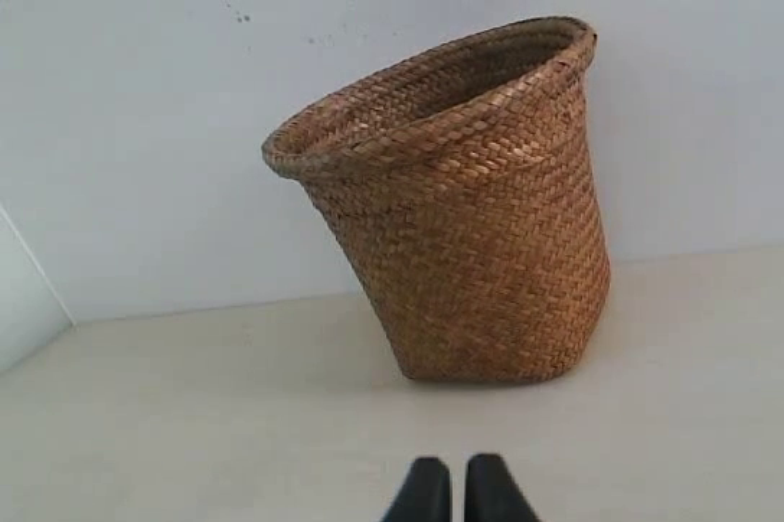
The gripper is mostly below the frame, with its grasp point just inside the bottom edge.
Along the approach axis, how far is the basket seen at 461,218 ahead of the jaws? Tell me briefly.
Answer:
Roughly 37.8 centimeters.
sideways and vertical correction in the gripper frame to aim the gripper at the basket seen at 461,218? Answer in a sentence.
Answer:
Move 0.7 centimeters to the right and 3.6 centimeters down.
